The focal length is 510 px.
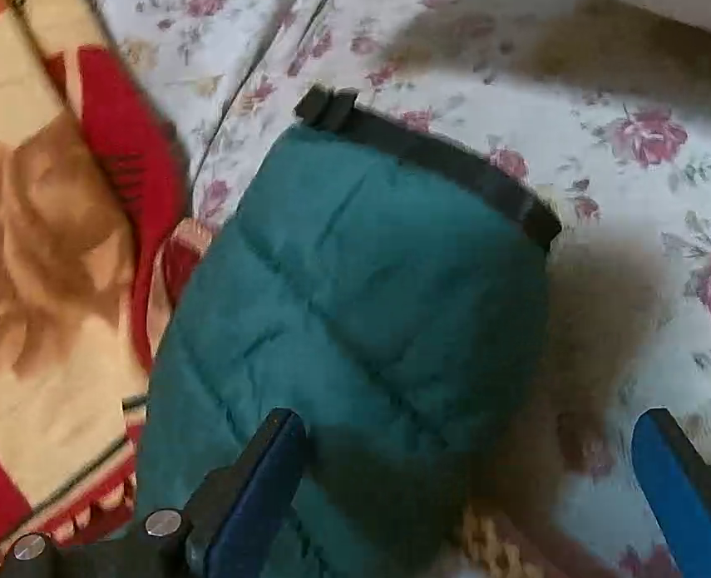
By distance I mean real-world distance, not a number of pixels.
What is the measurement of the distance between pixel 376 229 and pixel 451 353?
3.7 centimetres

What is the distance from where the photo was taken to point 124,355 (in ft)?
0.941

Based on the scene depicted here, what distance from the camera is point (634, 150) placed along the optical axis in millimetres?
147

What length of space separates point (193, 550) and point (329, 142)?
11.8 centimetres

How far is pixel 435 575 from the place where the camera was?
0.378ft

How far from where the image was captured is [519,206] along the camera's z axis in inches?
4.31

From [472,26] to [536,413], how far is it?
20.0cm

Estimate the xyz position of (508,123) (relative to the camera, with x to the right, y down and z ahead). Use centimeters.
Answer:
(5.7, -6.4, 18.4)

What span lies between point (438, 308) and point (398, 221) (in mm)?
24

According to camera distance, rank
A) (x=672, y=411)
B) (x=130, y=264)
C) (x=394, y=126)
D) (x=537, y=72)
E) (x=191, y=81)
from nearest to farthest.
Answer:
(x=672, y=411) < (x=394, y=126) < (x=537, y=72) < (x=130, y=264) < (x=191, y=81)

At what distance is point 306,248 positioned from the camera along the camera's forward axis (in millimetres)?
142

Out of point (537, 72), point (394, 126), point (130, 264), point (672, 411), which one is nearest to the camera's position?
point (672, 411)

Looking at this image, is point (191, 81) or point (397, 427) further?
point (191, 81)

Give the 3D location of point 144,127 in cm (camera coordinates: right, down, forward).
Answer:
(-13.5, -9.7, 29.1)

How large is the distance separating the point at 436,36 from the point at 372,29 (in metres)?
0.053

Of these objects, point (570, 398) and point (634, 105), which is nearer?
point (570, 398)

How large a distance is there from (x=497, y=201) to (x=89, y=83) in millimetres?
282

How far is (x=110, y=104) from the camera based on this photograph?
281mm

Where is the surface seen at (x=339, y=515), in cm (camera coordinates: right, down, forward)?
(-0.5, 5.3, 11.3)

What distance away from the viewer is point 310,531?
4.47 inches

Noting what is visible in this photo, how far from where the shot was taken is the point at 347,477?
11.3 centimetres

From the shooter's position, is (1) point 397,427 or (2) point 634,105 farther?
(2) point 634,105

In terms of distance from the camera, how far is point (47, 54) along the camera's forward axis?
260 millimetres
